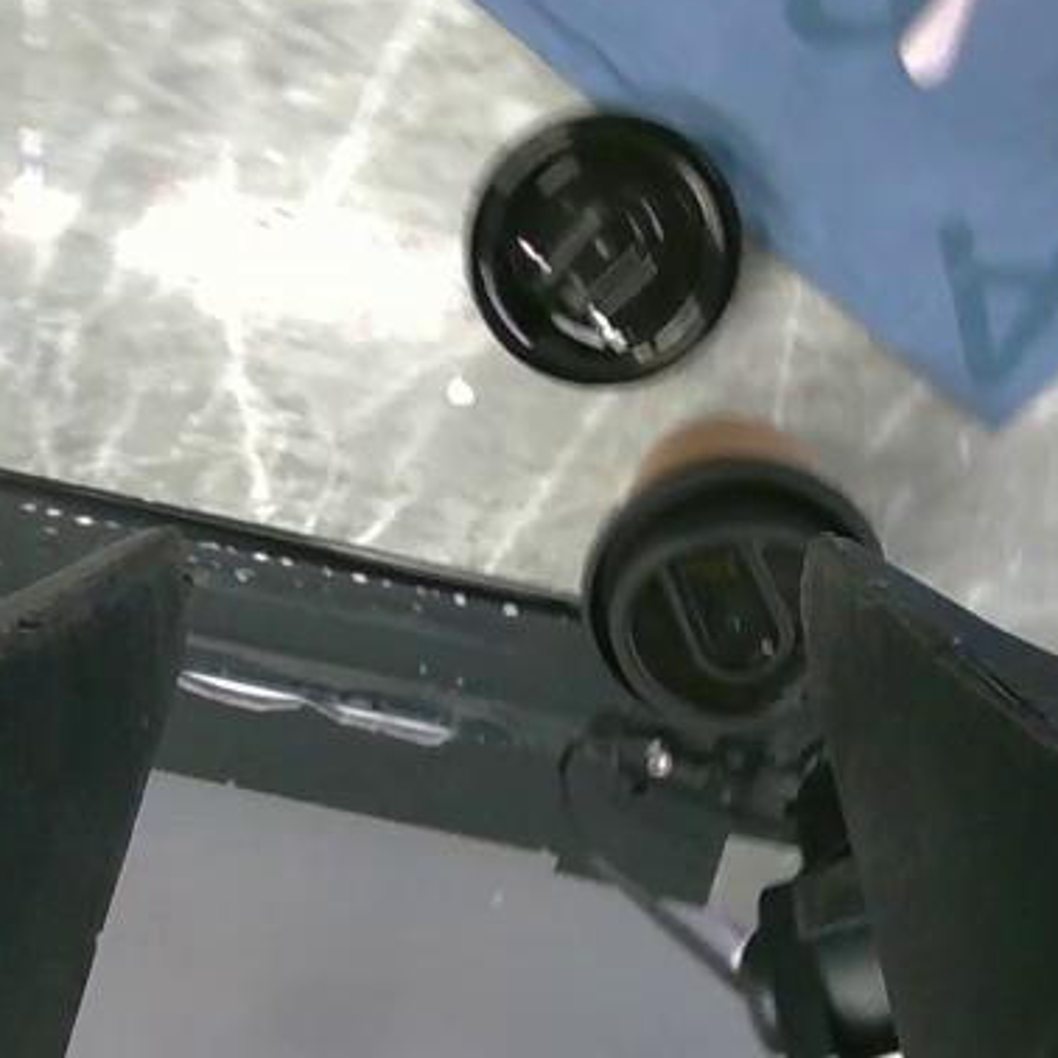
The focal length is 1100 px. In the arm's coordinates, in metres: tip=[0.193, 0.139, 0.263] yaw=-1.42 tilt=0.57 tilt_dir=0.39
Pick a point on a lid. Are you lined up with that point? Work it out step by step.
Lid: pixel (603, 233)
Going straight down, the gripper lands at: (628, 263)
Gap right in the picture ≈ -0.009 m
Gap up in the picture ≈ 0.009 m
Picture right, in the arm's axes = (cos(yaw), sin(yaw)) = (cos(-1.42), sin(-1.42)) = (0.150, -0.989)
Picture up, in the arm's axes = (-sin(yaw), cos(yaw)) = (0.989, 0.150)
Move = gap right × picture right + gap up × picture up = -0.009 × (0.150, -0.989) + 0.009 × (0.989, 0.150) = (0.008, 0.010) m
Target = tip + move = (0.193, 0.139) + (0.008, 0.010) = (0.201, 0.149) m
Distance to move = √(0.008² + 0.010²) = 0.013 m
Lined up (within 0.02 m)? 0.013 < 0.02, so yes
